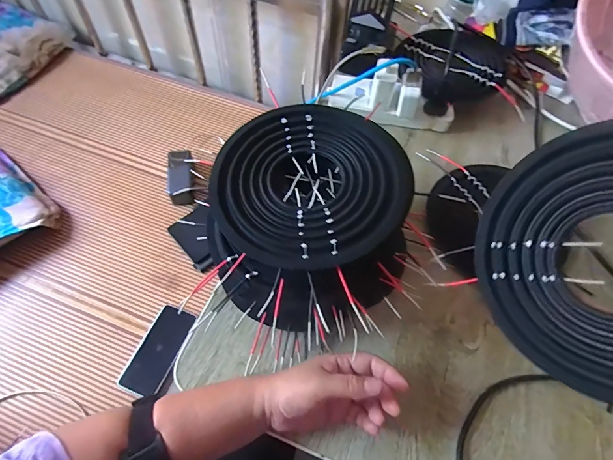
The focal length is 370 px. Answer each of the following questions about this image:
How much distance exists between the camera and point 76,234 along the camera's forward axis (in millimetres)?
835

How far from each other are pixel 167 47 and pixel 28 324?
0.829 metres

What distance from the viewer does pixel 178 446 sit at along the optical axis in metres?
0.321

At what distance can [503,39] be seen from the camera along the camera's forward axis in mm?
612

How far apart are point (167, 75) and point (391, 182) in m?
1.048

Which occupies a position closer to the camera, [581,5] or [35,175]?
[581,5]

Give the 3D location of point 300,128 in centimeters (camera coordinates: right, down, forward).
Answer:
(-0.6, -10.4, 38.3)

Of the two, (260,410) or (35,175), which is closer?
(260,410)

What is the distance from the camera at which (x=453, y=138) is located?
581mm

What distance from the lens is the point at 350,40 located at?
0.612m

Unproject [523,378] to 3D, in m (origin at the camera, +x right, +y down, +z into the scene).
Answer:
(0.232, 0.159, 0.400)

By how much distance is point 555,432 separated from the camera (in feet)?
1.245

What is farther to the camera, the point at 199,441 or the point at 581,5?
the point at 581,5

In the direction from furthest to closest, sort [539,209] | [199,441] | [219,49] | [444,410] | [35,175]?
[219,49], [35,175], [444,410], [199,441], [539,209]

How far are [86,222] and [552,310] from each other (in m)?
0.900

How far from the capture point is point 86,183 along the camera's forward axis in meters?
0.914

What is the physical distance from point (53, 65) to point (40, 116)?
6.38 inches

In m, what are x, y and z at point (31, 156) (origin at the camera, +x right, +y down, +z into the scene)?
(-0.698, -0.186, 0.948)

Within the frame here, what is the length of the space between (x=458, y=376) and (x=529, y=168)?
23.8 centimetres

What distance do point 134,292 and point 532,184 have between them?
745 millimetres

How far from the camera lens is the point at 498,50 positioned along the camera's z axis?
2.034 feet

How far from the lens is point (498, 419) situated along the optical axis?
1.266 ft

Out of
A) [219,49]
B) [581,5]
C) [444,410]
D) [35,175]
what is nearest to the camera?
[444,410]
